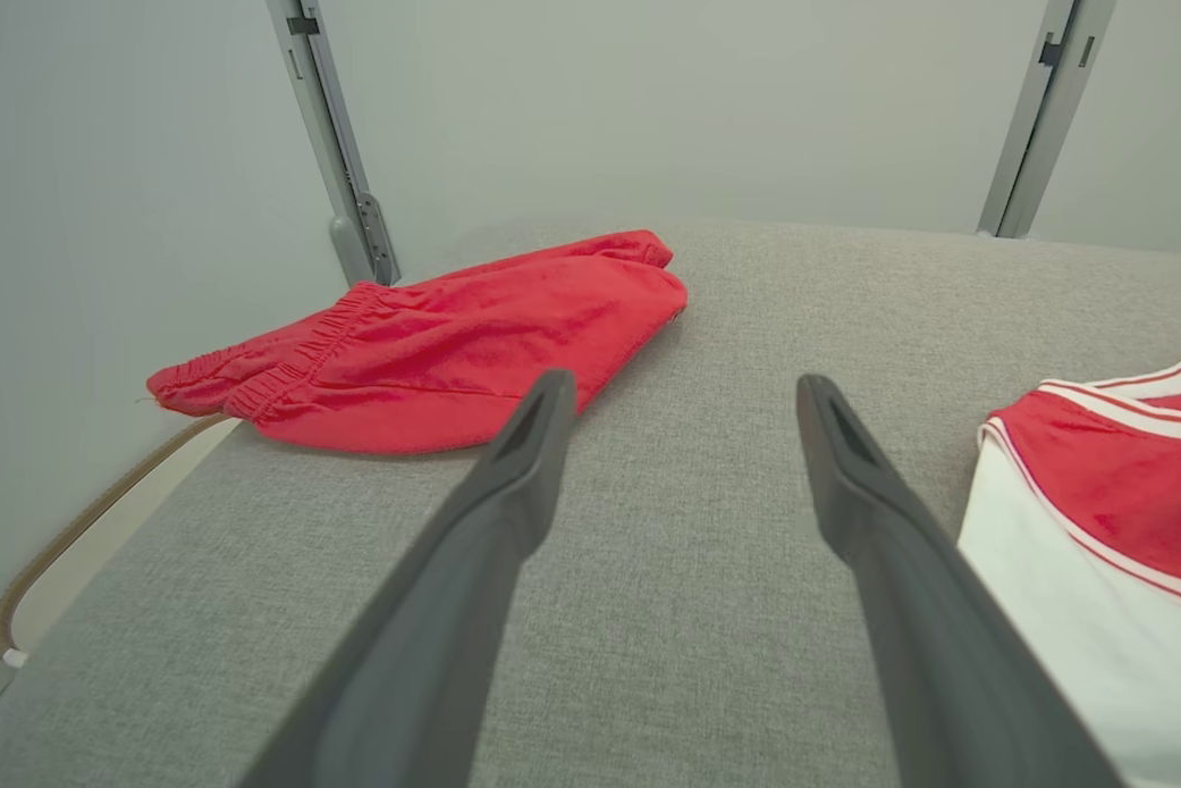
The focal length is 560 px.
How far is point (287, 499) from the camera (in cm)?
24.0
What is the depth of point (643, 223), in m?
0.490
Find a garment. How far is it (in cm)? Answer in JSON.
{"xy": [398, 375], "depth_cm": 27.6}
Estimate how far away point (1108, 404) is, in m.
0.251
